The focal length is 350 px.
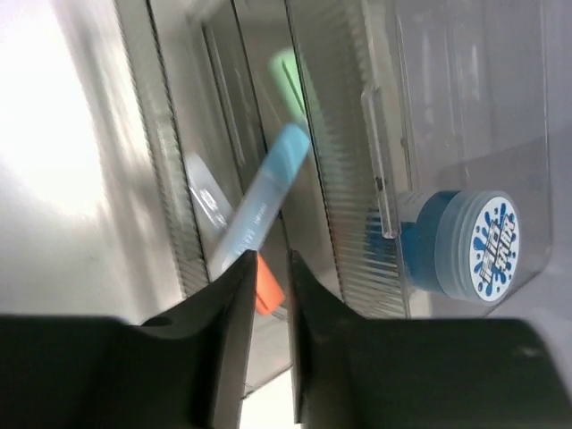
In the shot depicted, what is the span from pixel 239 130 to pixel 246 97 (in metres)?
0.028

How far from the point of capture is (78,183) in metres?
0.226

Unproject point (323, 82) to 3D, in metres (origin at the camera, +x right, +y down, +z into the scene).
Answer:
(0.020, -0.076, 0.193)

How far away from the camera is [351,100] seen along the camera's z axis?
0.592 feet

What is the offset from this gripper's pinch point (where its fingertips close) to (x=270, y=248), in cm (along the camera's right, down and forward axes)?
(-0.8, 1.0, 16.6)

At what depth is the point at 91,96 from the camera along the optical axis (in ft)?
0.744

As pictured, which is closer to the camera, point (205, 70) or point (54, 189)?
point (54, 189)

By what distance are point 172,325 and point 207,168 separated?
0.219 m

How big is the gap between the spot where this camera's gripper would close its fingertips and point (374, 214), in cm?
7.1

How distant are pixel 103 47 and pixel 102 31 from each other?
1.0cm

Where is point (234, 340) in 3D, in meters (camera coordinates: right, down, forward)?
(-0.014, 0.033, 0.094)

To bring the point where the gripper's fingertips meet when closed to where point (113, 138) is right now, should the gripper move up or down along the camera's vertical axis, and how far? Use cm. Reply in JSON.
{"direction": "up", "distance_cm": 7.2}

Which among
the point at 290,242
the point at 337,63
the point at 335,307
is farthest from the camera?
the point at 290,242

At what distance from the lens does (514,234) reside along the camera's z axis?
0.199 meters

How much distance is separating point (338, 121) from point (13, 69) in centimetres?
19.1

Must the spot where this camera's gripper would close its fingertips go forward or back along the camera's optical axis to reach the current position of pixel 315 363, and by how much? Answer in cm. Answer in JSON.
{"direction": "back", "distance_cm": 10.2}

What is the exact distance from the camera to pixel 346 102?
0.184 m

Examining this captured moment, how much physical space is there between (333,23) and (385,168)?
0.264ft

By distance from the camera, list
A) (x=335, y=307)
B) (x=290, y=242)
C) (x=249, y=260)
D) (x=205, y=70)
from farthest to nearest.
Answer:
1. (x=290, y=242)
2. (x=205, y=70)
3. (x=249, y=260)
4. (x=335, y=307)

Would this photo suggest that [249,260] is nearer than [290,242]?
Yes

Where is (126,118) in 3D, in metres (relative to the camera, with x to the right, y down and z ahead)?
(-0.111, -0.070, 0.240)

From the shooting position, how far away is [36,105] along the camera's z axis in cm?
21.0

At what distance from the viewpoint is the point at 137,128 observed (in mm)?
245

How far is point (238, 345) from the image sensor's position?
0.103 m

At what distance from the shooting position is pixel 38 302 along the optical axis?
0.219m

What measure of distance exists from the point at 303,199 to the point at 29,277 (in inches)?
8.53

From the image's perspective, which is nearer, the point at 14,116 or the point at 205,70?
the point at 14,116
